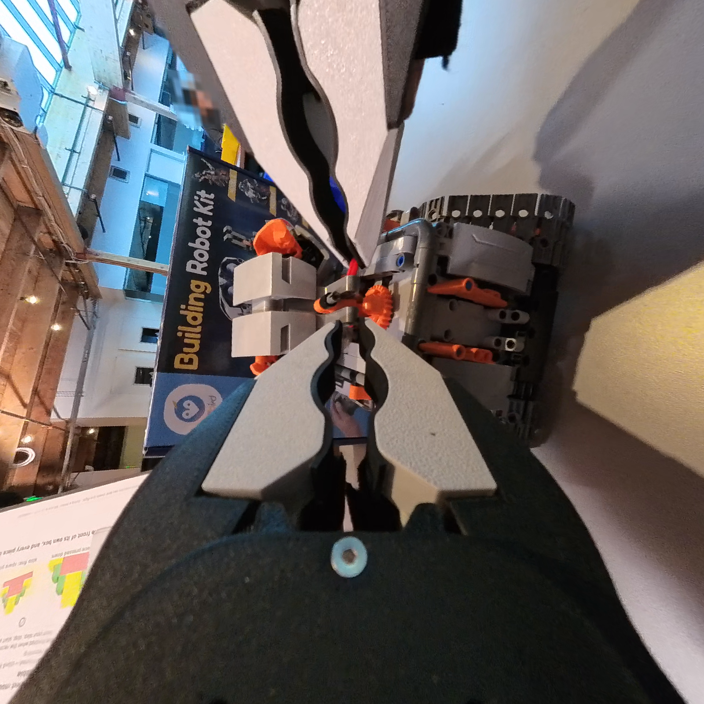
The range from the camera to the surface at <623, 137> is 0.168 m.
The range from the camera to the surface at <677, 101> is 0.150 m.
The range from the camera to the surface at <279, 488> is 0.064 m.
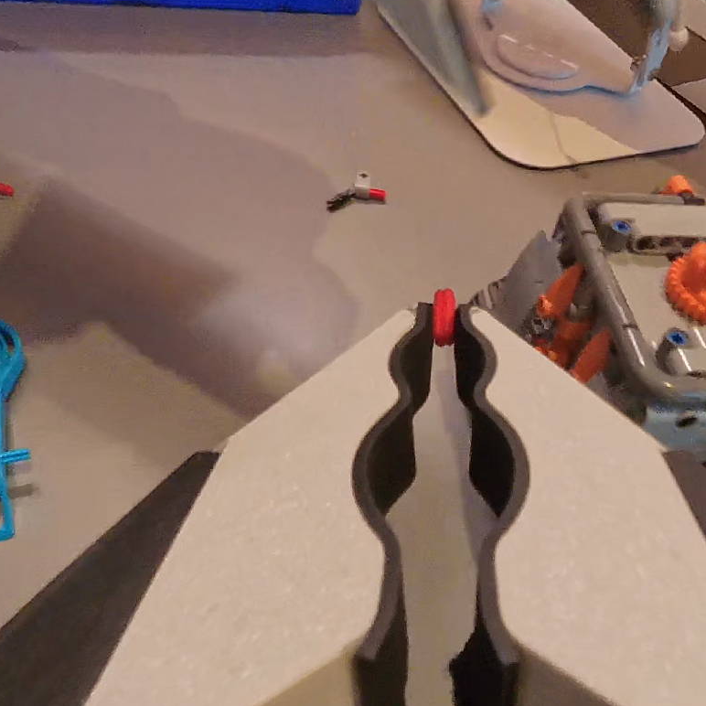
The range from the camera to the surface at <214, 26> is 0.516 m.
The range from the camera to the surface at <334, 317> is 0.348 m.
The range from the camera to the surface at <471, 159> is 0.443 m.
